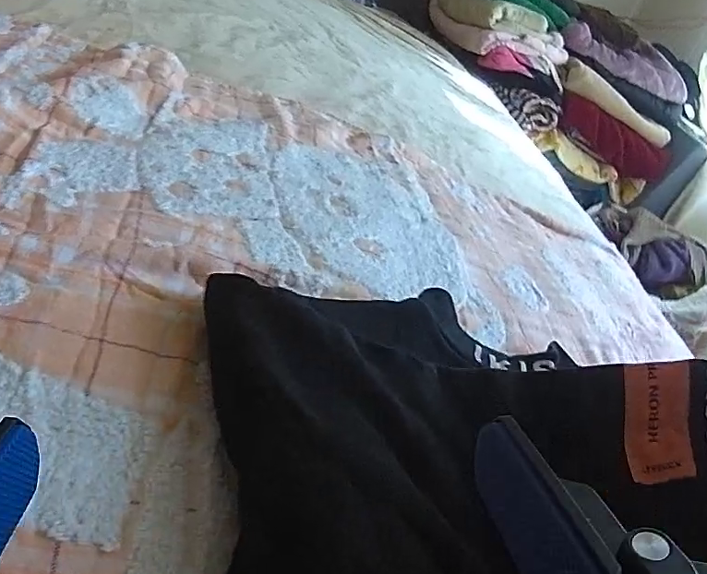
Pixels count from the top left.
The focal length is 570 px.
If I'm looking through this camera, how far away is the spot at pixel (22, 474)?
9.2 centimeters
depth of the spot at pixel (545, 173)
103.8 centimeters
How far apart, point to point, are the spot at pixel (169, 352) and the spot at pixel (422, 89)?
91.3 centimeters
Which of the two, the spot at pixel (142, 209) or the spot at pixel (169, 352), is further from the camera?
the spot at pixel (142, 209)
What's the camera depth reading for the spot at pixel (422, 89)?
104.0 centimeters
